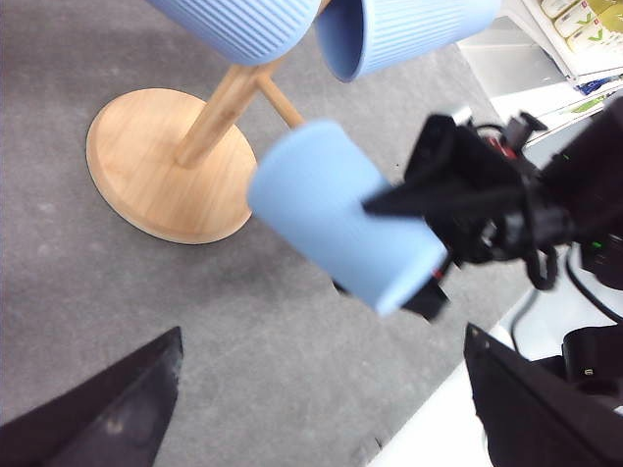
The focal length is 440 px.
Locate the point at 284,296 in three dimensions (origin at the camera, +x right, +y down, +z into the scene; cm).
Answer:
(-2.6, 5.9, 41.7)

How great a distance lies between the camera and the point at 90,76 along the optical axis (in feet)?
1.30

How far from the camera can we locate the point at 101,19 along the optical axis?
42.6 centimetres

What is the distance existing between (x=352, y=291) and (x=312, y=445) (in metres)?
0.19

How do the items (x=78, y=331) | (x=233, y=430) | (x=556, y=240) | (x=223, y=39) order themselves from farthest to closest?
(x=233, y=430) > (x=78, y=331) > (x=556, y=240) > (x=223, y=39)

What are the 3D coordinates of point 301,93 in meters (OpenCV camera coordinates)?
(-0.012, -0.172, 0.548)

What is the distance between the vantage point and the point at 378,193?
240 millimetres

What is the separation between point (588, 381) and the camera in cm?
44.6

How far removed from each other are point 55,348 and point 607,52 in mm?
1747

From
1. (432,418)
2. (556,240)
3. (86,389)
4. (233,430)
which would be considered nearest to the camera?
(86,389)

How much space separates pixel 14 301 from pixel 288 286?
214 mm

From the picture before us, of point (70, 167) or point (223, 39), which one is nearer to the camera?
point (223, 39)

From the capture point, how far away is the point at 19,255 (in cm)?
31.1

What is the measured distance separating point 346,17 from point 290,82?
245 mm

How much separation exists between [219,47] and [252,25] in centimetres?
2.8

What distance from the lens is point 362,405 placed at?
0.42 m

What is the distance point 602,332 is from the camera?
1.530 feet

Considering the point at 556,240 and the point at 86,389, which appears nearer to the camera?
the point at 86,389

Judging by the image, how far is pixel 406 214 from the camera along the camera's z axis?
0.23 m

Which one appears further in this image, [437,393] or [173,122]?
[437,393]

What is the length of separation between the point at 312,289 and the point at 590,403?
36.0 cm

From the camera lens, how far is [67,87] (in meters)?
0.38

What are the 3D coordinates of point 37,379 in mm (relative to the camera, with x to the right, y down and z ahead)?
(-173, 92, 288)
